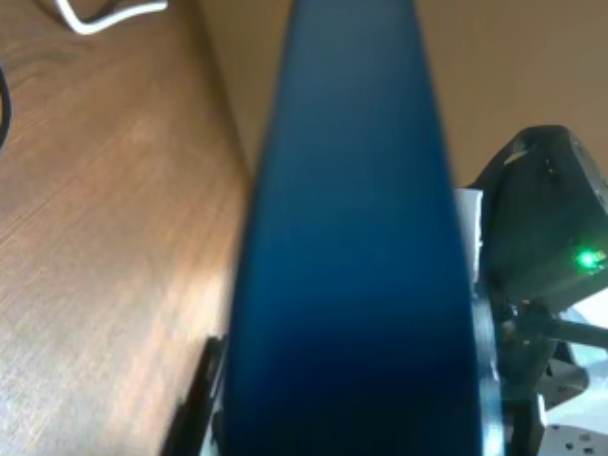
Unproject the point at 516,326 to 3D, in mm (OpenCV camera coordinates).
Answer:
(94, 43, 268)

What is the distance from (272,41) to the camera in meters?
0.859

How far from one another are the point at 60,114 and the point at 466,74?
0.554 meters

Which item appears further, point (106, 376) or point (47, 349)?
point (106, 376)

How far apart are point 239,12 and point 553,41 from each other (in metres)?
0.419

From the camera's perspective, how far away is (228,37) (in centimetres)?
86.3

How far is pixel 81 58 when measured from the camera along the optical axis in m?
0.513

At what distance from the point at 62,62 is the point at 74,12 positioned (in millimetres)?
56

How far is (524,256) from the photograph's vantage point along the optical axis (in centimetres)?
24.4

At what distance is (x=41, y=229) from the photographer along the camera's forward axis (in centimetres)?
41.9

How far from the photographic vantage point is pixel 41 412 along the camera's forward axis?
1.268 feet

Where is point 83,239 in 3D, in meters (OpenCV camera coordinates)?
(-0.158, 0.009, 0.468)

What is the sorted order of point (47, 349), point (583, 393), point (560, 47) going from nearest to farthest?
1. point (583, 393)
2. point (47, 349)
3. point (560, 47)

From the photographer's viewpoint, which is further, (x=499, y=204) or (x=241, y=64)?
(x=241, y=64)

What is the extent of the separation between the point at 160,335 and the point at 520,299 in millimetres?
377

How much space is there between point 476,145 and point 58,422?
0.665m

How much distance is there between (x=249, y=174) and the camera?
93.1 centimetres

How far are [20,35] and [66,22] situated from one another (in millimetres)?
68

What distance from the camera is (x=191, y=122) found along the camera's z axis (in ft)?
2.393

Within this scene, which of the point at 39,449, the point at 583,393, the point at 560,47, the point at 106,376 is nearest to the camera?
the point at 583,393

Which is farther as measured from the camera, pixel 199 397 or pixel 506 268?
pixel 199 397

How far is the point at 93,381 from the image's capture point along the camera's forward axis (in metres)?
0.446

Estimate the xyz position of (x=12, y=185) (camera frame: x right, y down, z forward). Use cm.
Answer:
(-17.7, -2.6, 40.0)
